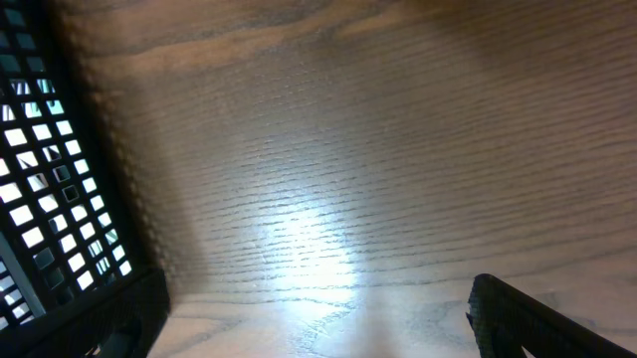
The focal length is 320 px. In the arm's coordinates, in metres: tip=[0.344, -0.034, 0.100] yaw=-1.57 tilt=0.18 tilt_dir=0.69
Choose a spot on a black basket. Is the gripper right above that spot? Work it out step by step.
Black basket: at (74, 262)
Where the gripper would land: (336, 181)
Offset right in the picture ~ -0.144 m
Offset up in the picture ~ -0.037 m
Picture right, in the arm's axes = (cos(yaw), sin(yaw)) = (cos(-1.57), sin(-1.57)) = (0.001, -1.000)
Picture up, in the arm's axes = (-sin(yaw), cos(yaw)) = (1.000, 0.001)
Move = offset right * picture right + offset up * picture up = -0.144 * (0.001, -1.000) + (-0.037) * (1.000, 0.001) = (-0.037, 0.144) m
Target = tip + move = (0.344, -0.034) + (-0.037, 0.144) = (0.307, 0.110) m
Distance to move = sqrt((-0.037)**2 + 0.144**2) = 0.149 m
Lined up (within 0.02 m)? 0.149 >= 0.02, so no
